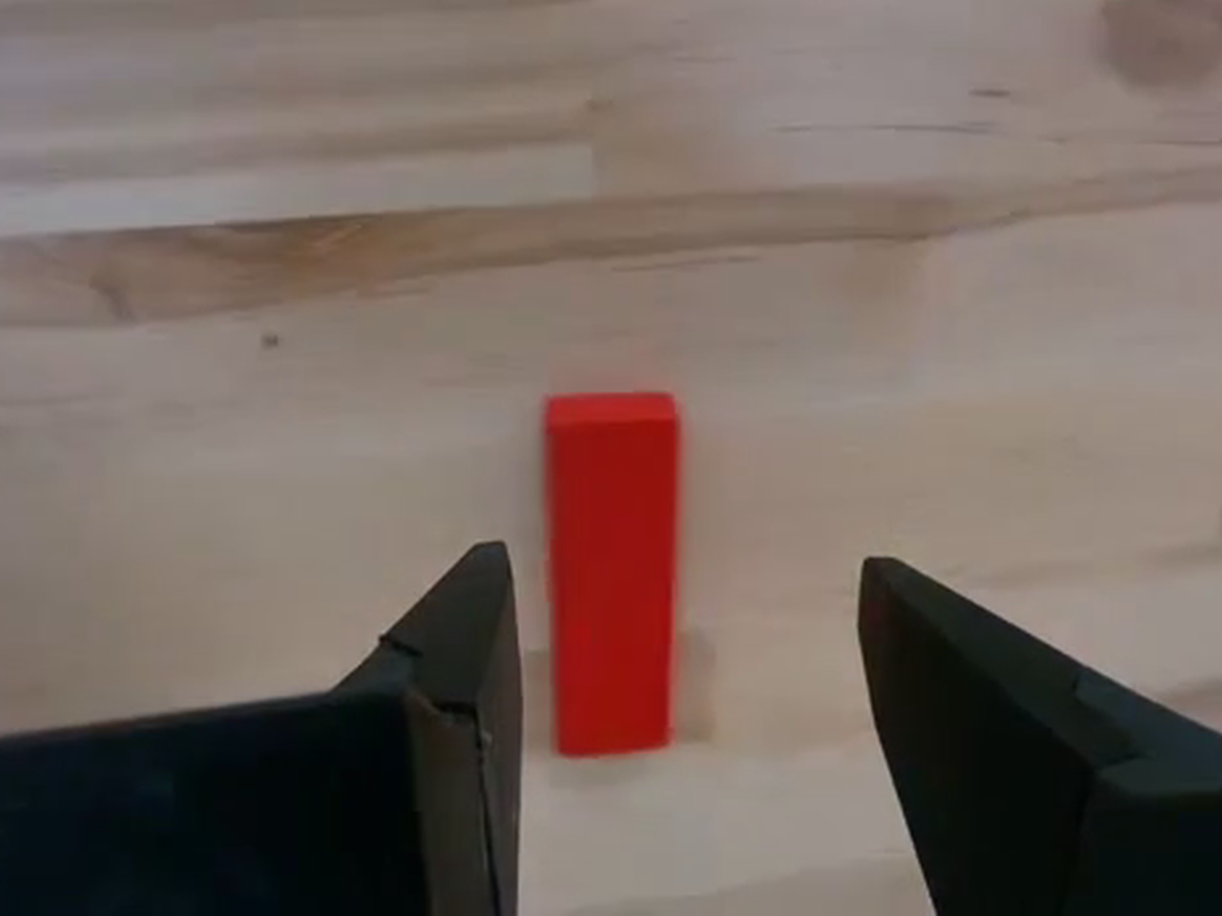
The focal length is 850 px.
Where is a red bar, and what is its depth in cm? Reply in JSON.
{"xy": [613, 433], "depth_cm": 16.1}
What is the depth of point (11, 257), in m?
0.138
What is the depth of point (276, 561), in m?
0.167
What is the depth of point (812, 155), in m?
0.153
